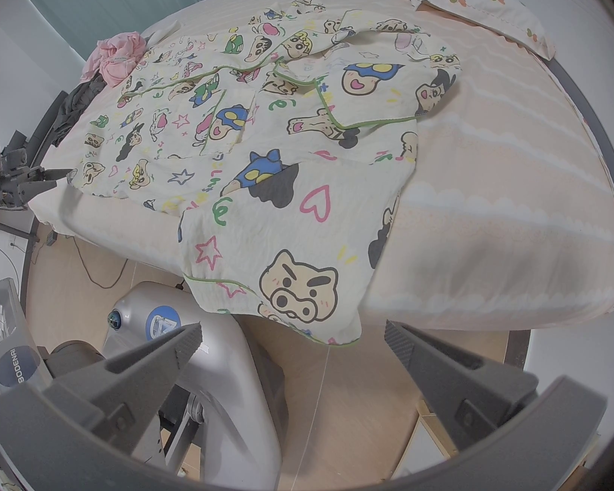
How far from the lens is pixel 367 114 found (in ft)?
0.418

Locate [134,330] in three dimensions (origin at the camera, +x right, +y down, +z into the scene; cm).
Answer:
(-35.5, 18.8, 30.0)

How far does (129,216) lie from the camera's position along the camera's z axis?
16.3 cm

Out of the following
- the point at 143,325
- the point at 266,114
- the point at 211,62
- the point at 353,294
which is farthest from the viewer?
the point at 143,325

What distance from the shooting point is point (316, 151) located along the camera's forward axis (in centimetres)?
12.9

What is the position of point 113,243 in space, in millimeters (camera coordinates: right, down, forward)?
(-255, 2, 184)

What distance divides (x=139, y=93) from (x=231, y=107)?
0.919 ft

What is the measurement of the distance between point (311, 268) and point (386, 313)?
0.220 feet

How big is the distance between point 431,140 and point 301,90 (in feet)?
0.421

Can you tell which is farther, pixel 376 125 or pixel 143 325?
pixel 143 325

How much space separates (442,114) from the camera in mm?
137

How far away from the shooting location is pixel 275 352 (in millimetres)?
504

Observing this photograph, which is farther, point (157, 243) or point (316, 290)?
point (157, 243)

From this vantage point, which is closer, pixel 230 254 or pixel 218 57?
pixel 230 254

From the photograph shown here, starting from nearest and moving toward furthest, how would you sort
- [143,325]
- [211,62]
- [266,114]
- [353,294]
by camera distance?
[353,294], [266,114], [211,62], [143,325]

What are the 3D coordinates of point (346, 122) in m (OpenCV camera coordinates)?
(0.032, -0.093, 0.131)

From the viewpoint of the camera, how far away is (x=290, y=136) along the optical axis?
134 millimetres

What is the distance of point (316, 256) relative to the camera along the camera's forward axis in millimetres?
118

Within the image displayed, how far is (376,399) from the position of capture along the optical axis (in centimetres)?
45.6

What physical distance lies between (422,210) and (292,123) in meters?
0.117

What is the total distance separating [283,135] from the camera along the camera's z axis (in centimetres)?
13.6

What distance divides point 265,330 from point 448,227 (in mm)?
523

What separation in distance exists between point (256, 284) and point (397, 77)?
18.7 centimetres
